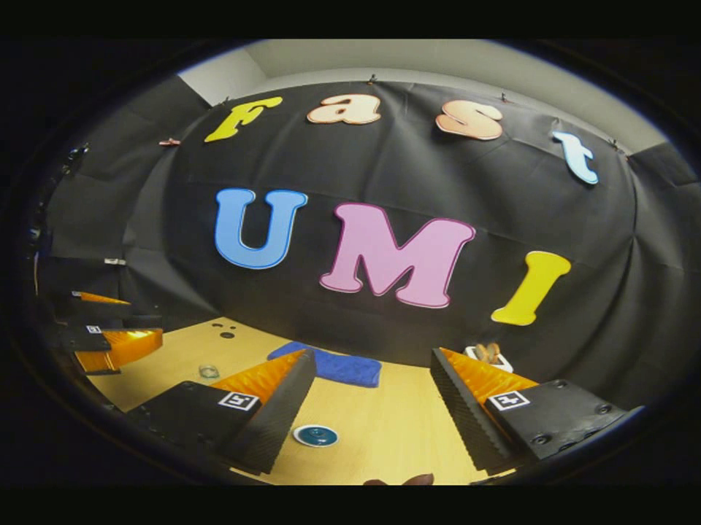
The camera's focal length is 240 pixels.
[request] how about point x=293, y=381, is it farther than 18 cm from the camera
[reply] no
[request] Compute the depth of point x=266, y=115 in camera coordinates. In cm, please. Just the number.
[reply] 70.5
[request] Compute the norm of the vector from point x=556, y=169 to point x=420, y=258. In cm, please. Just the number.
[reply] 64.6
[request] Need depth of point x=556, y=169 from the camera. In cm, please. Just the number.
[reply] 51.5
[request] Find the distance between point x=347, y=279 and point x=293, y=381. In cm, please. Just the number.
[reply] 57.5
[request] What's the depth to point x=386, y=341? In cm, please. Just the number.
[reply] 70.1
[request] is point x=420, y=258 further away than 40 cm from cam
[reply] yes
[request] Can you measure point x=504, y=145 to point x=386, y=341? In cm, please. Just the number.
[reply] 84.7
